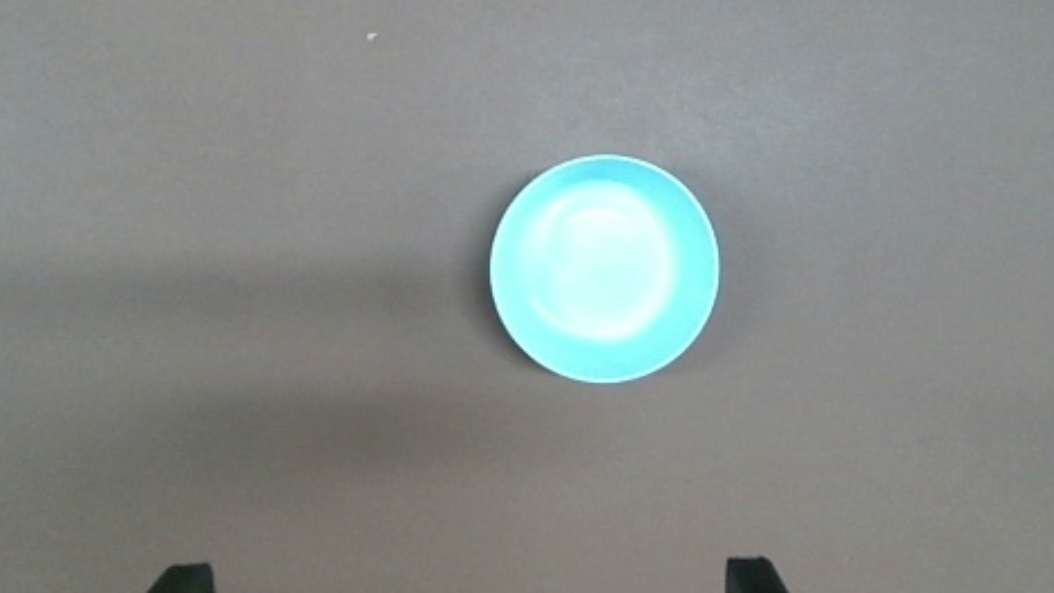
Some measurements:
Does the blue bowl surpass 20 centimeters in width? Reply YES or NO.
NO
